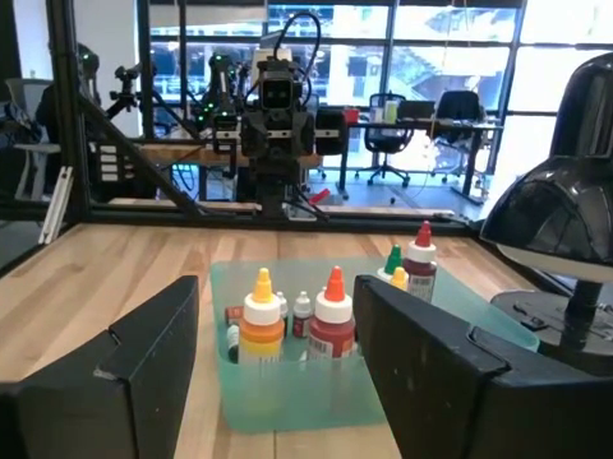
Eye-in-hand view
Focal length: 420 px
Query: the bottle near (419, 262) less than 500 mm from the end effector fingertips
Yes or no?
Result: yes
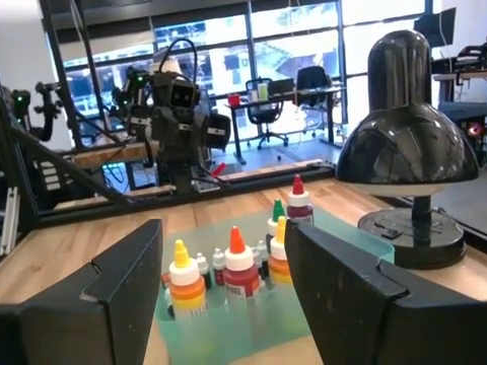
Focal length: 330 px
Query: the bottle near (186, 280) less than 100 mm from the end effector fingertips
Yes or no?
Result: no
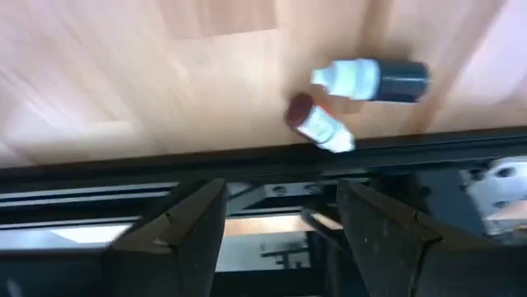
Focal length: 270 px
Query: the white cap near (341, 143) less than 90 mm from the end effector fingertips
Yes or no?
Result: yes
